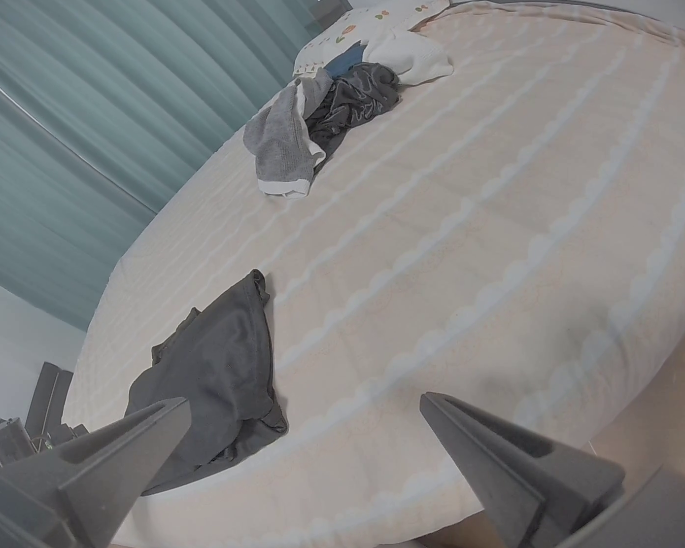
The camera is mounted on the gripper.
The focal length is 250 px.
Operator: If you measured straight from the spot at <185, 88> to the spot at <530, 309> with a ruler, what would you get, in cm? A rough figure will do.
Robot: Looks like 175 centimeters.
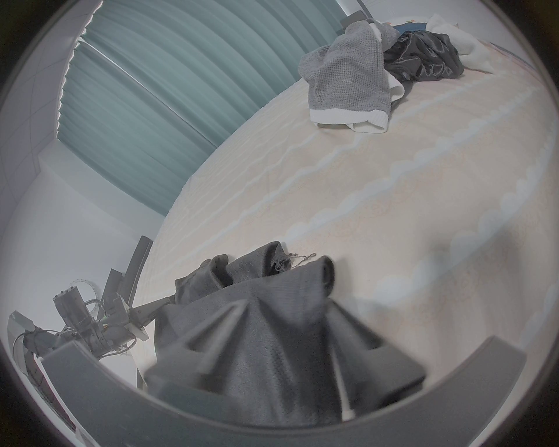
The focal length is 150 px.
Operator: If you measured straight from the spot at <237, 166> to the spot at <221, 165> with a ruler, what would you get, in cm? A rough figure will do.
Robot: Looks like 19 centimeters.
